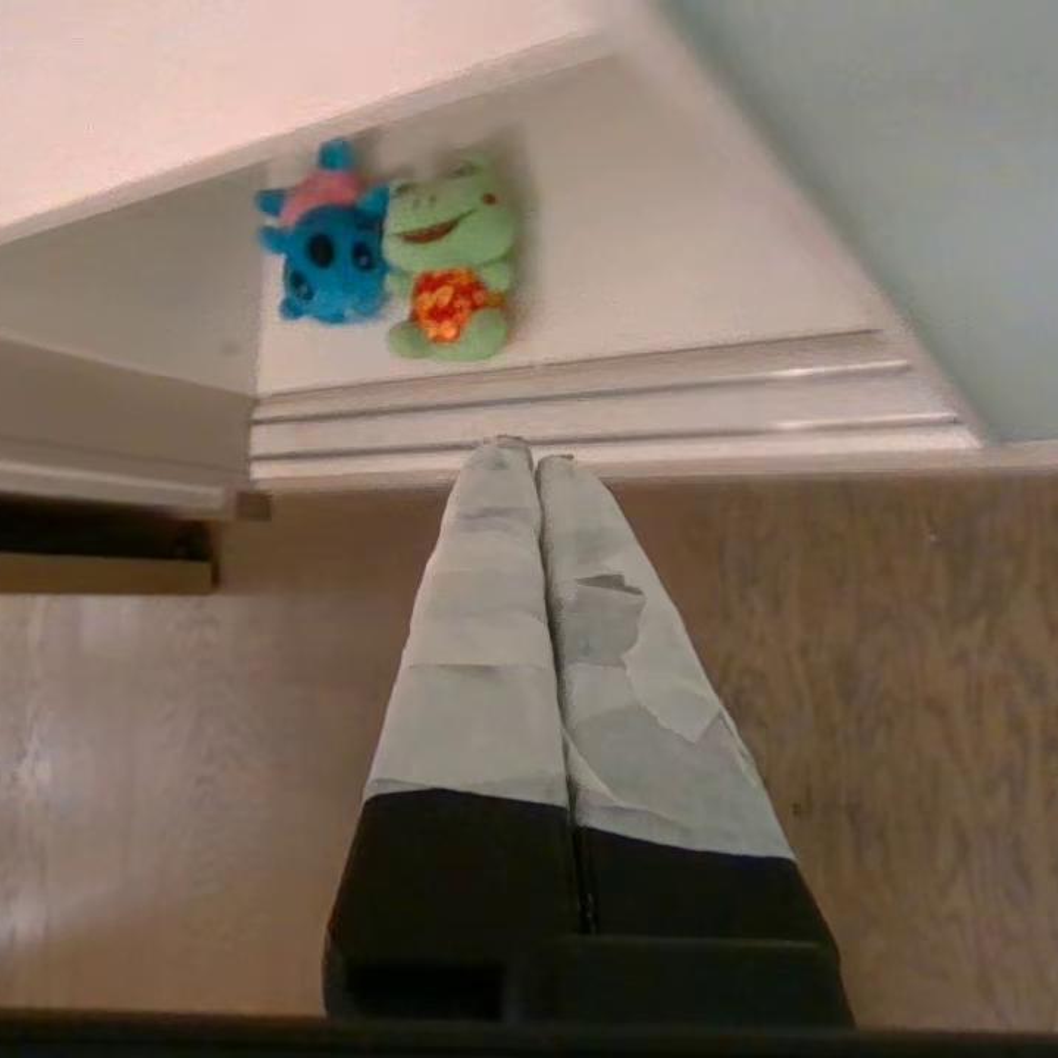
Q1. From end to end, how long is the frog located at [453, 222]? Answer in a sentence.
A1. The longest measurement of the frog located at [453, 222] is around 172 millimetres.

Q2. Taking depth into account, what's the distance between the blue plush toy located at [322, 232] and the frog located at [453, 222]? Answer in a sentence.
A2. The distance separating the blue plush toy located at [322, 232] and the frog located at [453, 222] is roughly 149 millimetres.

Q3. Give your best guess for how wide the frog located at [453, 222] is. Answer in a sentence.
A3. The breadth of the frog located at [453, 222] is about 117 millimetres.

